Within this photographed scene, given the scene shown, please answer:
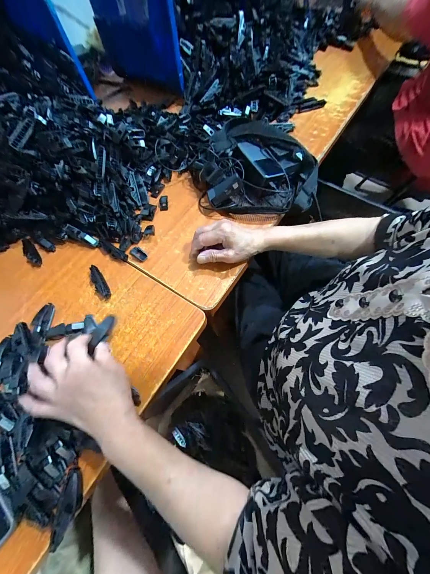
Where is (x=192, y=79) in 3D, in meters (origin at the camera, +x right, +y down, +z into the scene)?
(-0.064, -0.594, 0.629)

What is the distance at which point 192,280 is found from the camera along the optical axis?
413 millimetres

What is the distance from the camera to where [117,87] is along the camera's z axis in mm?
747

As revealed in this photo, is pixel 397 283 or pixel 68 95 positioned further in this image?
pixel 68 95

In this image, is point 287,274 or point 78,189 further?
point 287,274

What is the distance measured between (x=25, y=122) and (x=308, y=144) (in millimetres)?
645

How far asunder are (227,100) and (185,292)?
23.01 inches

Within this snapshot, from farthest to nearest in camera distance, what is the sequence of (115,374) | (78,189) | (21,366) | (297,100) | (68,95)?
(297,100) → (68,95) → (78,189) → (21,366) → (115,374)

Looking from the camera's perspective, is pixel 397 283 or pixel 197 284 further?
pixel 197 284

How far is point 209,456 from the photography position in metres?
0.65

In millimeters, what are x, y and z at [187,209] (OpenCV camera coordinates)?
(-62, -176, 494)

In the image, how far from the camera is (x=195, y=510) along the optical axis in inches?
9.33

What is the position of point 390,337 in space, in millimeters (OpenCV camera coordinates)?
(145, 42, 182)

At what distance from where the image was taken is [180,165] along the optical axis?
54.5 centimetres

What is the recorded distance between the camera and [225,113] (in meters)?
0.62

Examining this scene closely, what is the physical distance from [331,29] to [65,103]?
110.7cm

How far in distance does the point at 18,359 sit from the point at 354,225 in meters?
0.62

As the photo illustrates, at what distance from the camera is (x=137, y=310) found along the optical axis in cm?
39.8

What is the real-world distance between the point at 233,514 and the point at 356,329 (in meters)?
0.24

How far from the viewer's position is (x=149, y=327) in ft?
1.25

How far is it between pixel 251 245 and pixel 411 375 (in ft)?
0.92

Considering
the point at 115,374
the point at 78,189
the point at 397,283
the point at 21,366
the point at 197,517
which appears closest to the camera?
the point at 397,283

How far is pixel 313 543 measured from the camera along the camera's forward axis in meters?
0.15
